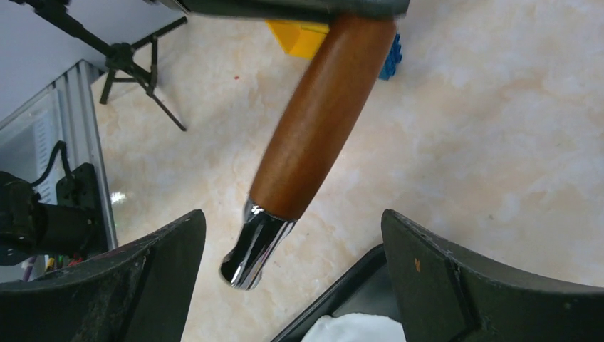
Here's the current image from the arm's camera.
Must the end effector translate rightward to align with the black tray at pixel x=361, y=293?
Yep.
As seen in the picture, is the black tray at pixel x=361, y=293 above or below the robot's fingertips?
Below.
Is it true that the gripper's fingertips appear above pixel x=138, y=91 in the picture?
Nope.
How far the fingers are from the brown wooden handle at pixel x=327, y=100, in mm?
Roughly 67 millimetres.
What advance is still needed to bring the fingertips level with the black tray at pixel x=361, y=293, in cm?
Roughly 1.6 centimetres.
